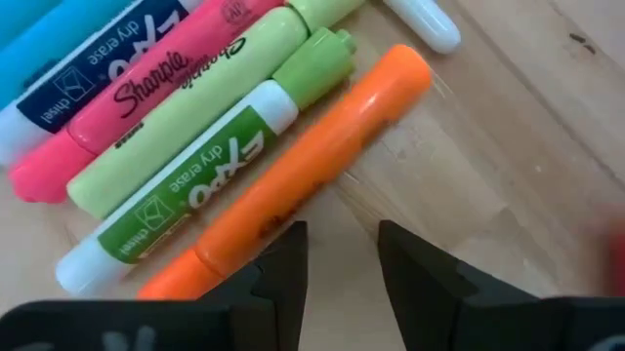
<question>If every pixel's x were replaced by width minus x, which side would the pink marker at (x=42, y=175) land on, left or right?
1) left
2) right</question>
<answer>2</answer>
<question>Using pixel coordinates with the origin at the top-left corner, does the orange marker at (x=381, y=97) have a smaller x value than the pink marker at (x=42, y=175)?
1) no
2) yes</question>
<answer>1</answer>
